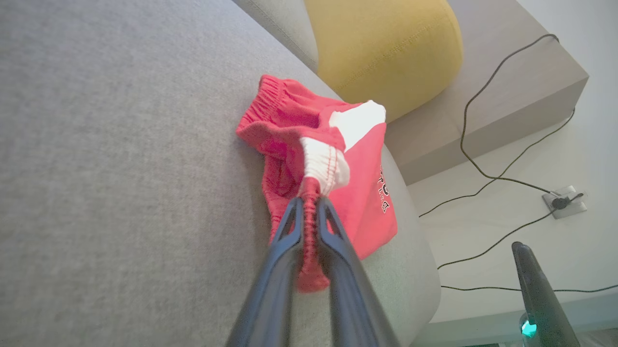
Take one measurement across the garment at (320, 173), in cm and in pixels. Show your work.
Physical size ≈ 9.5 cm
Opposite edges: (263, 192), (380, 154)
Size in the image = √((380 − 263)² + (192 − 154)²) = 123 px
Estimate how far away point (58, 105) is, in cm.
9.9
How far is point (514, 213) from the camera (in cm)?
75.5
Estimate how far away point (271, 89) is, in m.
0.187
